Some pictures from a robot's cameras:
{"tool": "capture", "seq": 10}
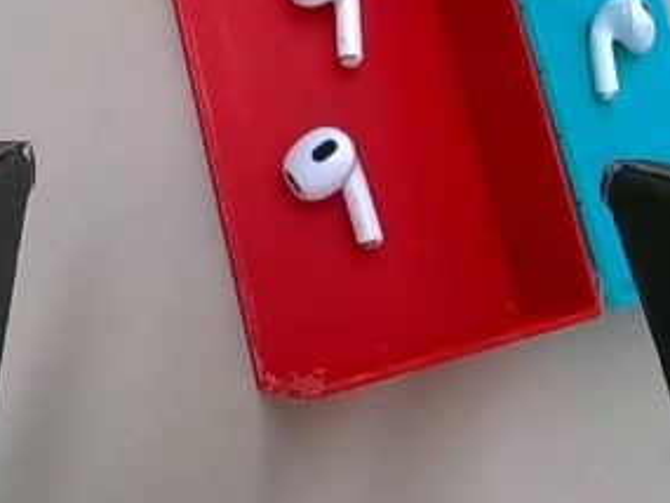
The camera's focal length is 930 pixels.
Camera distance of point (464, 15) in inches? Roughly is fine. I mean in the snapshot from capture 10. 9 in
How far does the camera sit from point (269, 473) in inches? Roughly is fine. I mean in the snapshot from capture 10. 8 in
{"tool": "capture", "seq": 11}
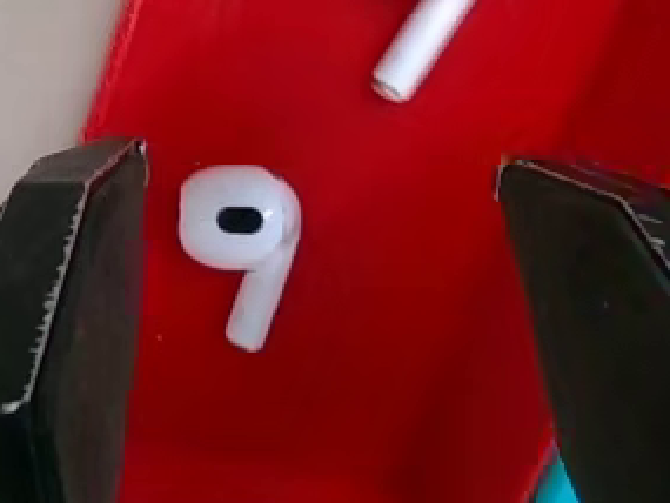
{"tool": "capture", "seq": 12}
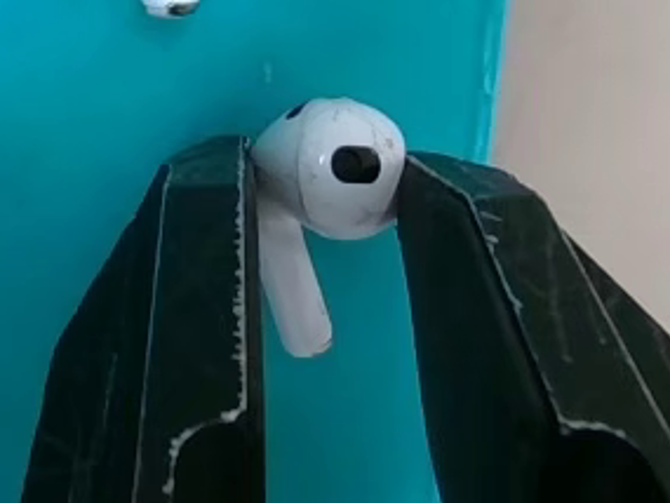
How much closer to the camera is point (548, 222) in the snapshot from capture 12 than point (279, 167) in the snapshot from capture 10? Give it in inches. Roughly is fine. 5 in
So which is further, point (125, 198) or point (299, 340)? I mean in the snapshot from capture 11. point (299, 340)
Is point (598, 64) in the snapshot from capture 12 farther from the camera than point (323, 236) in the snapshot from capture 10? no
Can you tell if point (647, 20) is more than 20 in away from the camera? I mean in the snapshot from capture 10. no
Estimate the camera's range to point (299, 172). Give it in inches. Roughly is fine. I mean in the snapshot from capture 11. 5 in
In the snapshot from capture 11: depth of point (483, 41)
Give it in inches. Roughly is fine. 5 in
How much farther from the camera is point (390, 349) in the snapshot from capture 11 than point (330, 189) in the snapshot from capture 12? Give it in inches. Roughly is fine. 2 in
